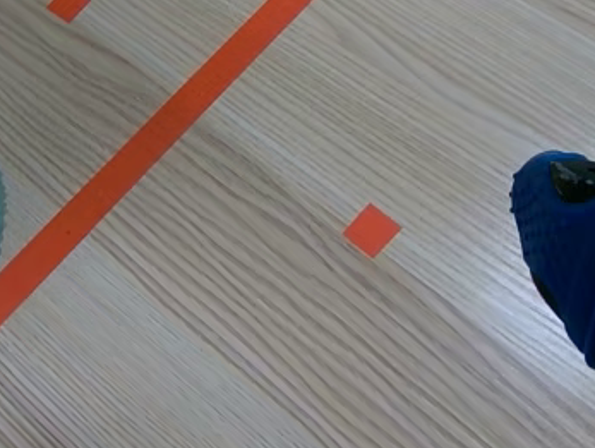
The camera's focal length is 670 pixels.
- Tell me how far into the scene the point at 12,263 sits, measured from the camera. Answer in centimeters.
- From the viewpoint of this photo, the point at 12,263 is 33.3 cm away.
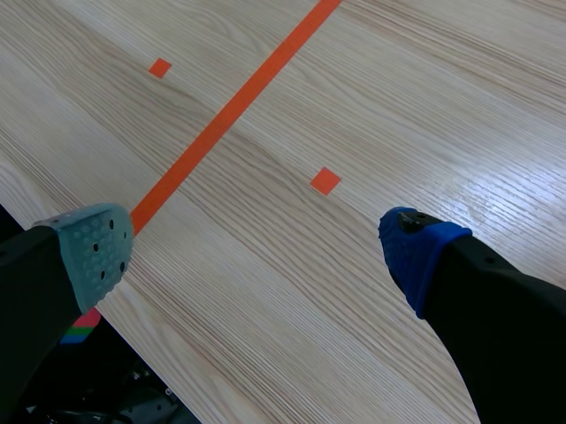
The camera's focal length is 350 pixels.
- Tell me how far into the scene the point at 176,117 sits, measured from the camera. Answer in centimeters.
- From the viewpoint of this photo, the point at 176,117 is 34.4 cm away.
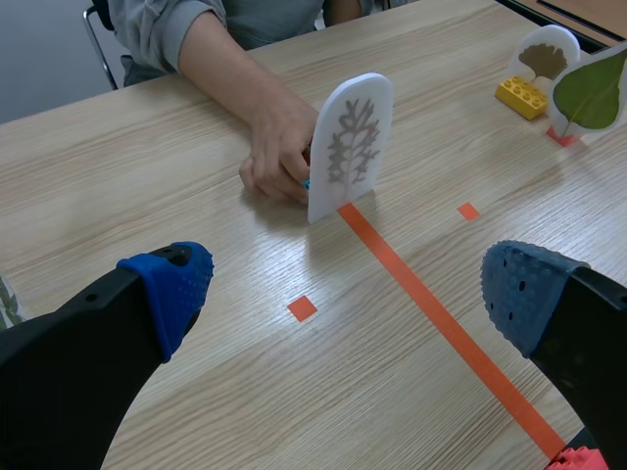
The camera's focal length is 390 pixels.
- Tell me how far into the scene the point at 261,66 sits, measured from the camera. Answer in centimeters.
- From the viewpoint of this photo, the point at 261,66 is 43.6 cm away.
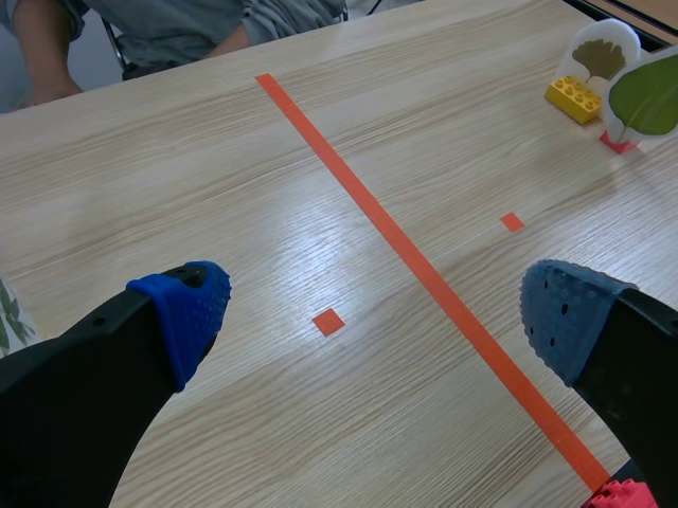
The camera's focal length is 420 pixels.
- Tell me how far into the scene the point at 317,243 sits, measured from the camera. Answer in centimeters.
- From the viewpoint of this photo, the point at 317,243 is 38.2 cm away.
